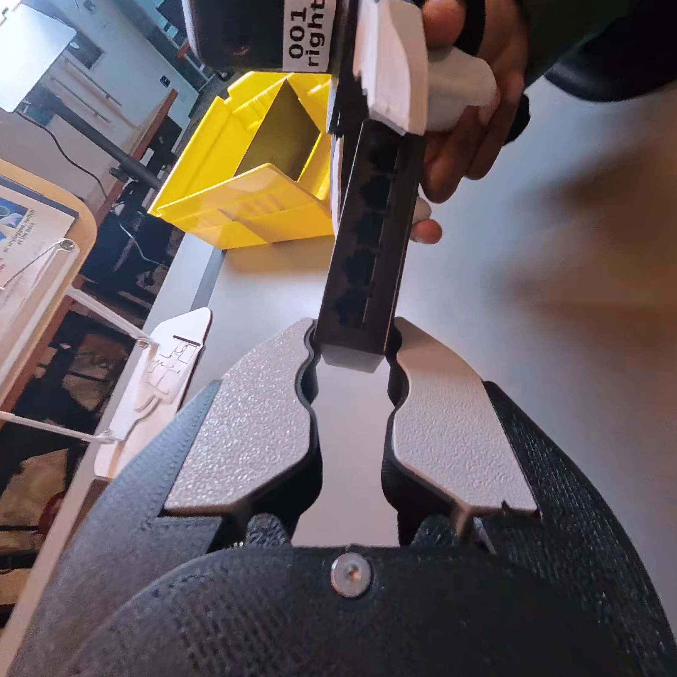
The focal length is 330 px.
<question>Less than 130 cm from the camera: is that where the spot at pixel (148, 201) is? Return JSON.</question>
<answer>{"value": false}</answer>
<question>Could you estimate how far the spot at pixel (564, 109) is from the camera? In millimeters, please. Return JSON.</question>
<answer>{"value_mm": 246}</answer>
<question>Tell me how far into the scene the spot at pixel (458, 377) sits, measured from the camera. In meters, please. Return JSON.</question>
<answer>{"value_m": 0.094}</answer>
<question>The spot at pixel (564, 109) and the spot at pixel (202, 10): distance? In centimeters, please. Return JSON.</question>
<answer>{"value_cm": 24.8}</answer>
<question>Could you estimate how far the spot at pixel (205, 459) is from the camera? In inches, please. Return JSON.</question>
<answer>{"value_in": 2.8}</answer>
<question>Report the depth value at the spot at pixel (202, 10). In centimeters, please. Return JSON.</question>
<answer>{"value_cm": 17.8}</answer>
